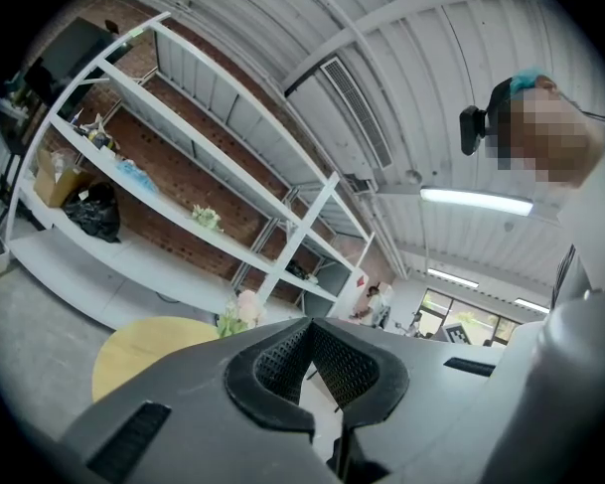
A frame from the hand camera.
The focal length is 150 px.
Distance from the point at column 343, row 150 to the flowers at column 242, row 308 in metres?
1.93 m

Measure the point at column 202, row 278 to the point at column 405, row 301, straight line. Measure in metres.
5.52 m

Less than 0.6 m between the lens and the point at column 322, row 134? True or false?
false

is the camera less than 0.1 m away from the flowers at column 242, row 308
True or false?
false

Would you say the point at column 405, row 301 is behind the point at column 343, row 150, depth-wise, from the camera's view? True or false?
true

Range to the point at column 316, row 224 in metres?
2.10 m

Where along the depth axis is the point at column 271, row 156, counting from the camera in metres?
1.33 m

How far is the point at column 271, row 156 to the point at column 316, row 224 in metres?
1.08 m

